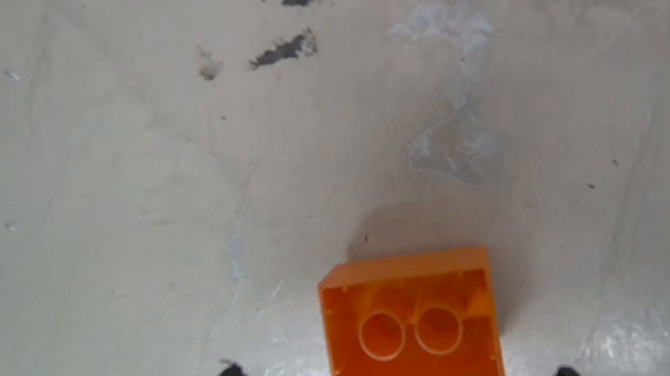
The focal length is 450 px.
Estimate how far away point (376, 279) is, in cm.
12.9
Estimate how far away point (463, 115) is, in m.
0.145
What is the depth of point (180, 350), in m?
0.162
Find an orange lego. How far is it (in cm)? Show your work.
Location: (408, 310)
Endpoints: (326, 338), (495, 316)
Size in pixels = √((495 − 326)² + (338 − 316)²) = 170 px
Physical size ≈ 4.9 cm
Depth = focal length × physical size ÷ size in pixels = 450 × 4.9 ÷ 170 = 13.0 cm
